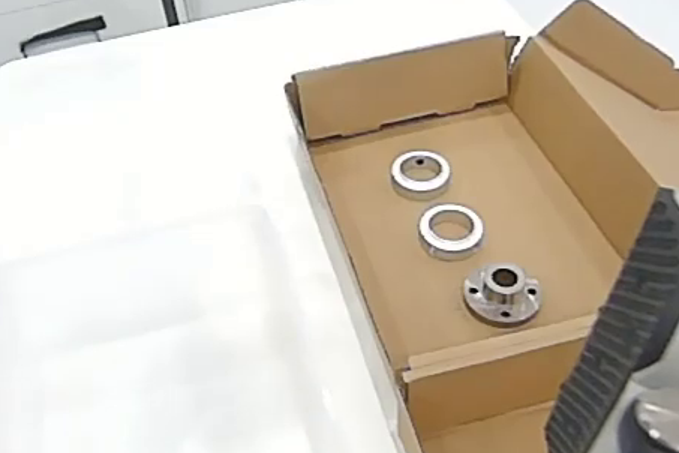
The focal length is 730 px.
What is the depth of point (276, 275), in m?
0.573
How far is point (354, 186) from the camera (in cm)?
63.3
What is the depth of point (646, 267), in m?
0.095
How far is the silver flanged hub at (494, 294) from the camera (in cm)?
53.1
